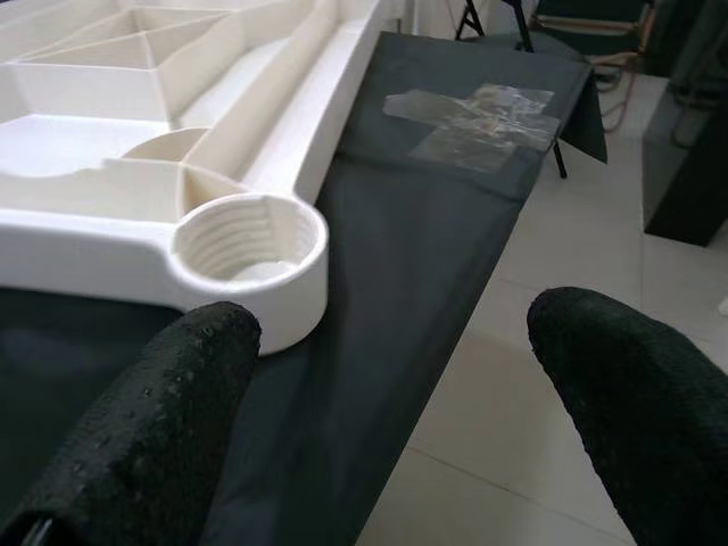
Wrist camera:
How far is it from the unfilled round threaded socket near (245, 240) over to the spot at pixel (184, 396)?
136 millimetres
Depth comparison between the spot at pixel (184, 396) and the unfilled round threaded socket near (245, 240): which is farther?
the unfilled round threaded socket near (245, 240)
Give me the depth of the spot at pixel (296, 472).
149 millimetres
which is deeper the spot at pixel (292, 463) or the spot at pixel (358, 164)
the spot at pixel (358, 164)
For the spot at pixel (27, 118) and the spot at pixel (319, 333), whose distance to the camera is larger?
the spot at pixel (27, 118)
